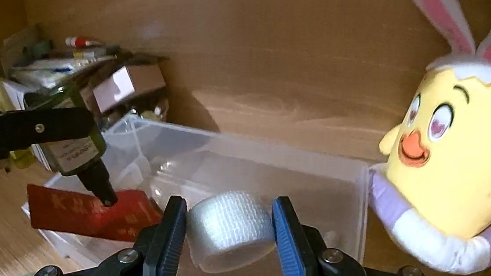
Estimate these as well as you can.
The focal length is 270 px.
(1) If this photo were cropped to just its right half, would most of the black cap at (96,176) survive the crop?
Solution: no
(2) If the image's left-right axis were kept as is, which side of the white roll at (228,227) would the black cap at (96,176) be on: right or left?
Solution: left
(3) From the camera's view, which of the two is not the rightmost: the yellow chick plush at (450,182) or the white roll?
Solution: the white roll
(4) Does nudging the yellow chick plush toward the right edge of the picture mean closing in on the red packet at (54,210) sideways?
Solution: no
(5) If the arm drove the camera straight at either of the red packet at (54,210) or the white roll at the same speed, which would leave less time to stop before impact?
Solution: the white roll
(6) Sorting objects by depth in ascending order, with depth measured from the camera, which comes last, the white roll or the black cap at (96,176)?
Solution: the black cap
